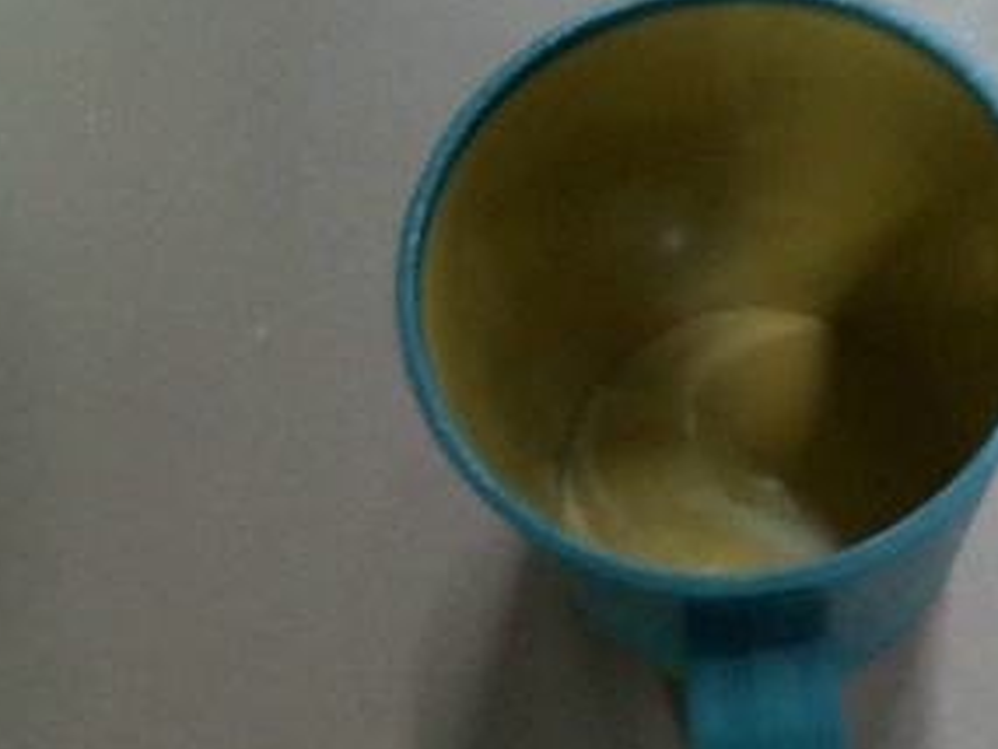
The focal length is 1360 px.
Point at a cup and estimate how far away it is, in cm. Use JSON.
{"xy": [737, 260], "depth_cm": 24.5}
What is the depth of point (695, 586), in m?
0.149
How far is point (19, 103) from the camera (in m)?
0.300
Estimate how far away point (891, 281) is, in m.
0.234
